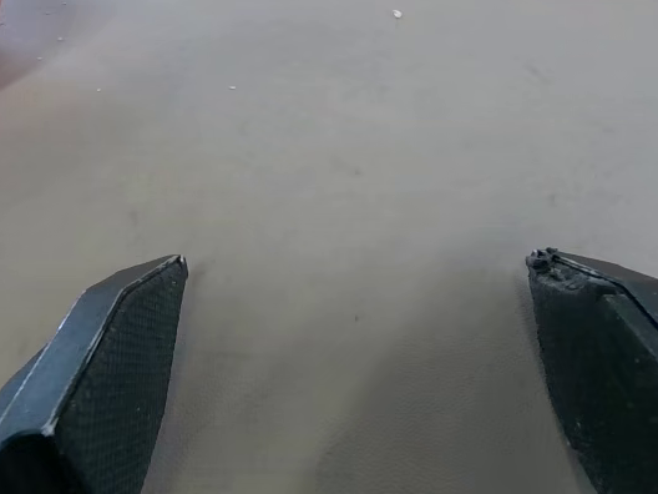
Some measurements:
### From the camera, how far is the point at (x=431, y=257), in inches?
4.3 inches

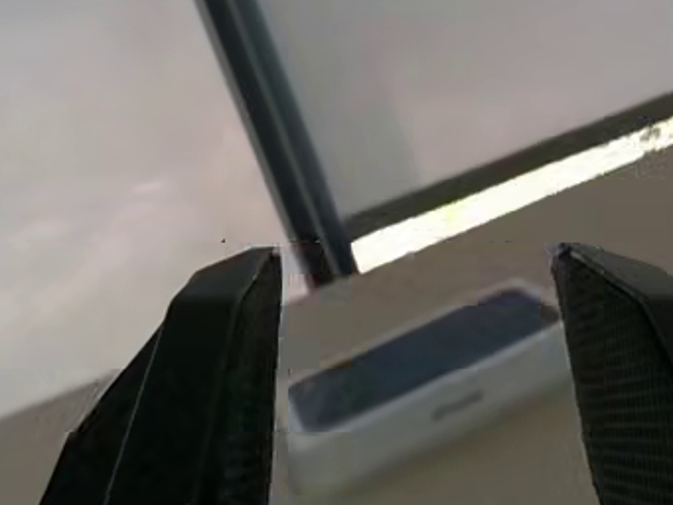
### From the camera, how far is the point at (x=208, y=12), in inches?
31.9 inches

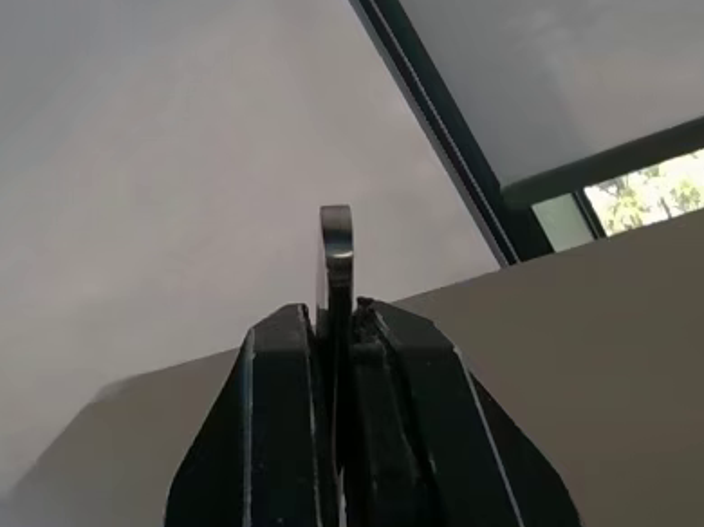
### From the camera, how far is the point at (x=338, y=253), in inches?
3.2 inches

